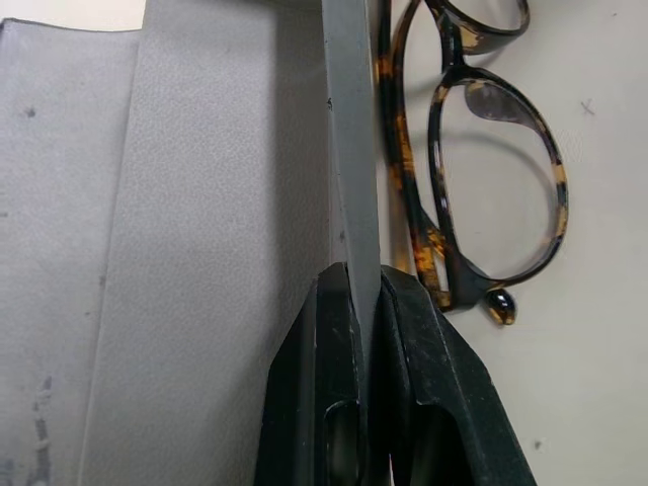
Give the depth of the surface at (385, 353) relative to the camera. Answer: About 6.8 centimeters.
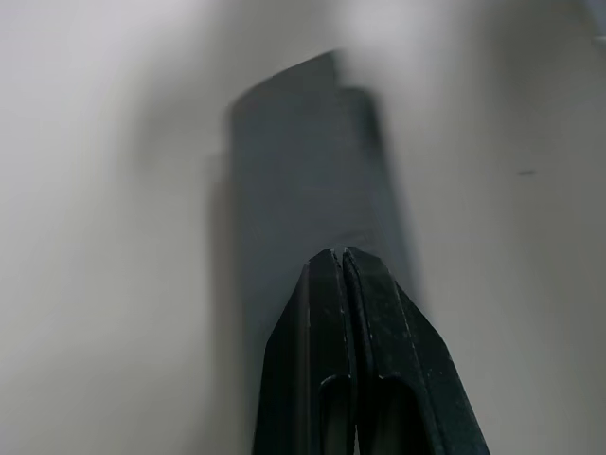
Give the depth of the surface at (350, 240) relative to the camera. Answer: About 12.5 centimeters.
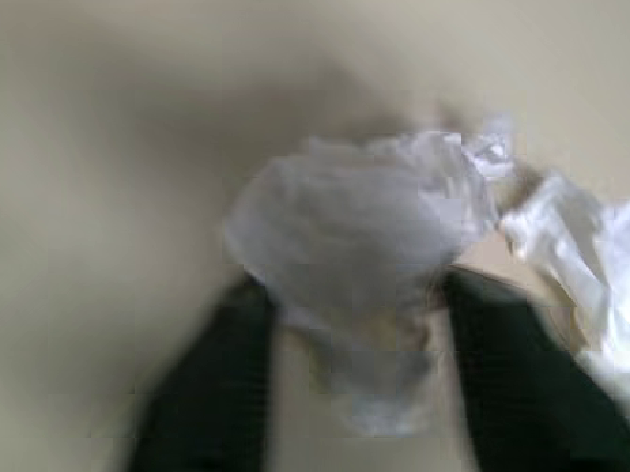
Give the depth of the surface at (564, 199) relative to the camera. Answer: About 13.3 centimeters.
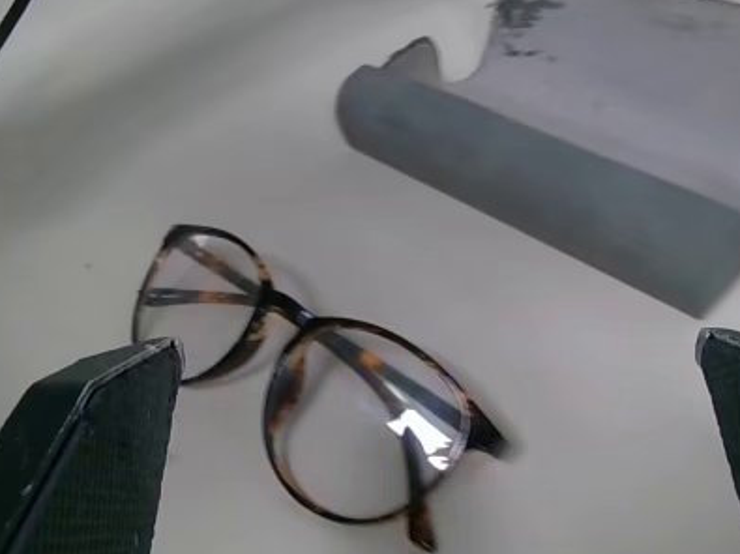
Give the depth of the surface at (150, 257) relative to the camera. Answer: About 26.2 centimeters.
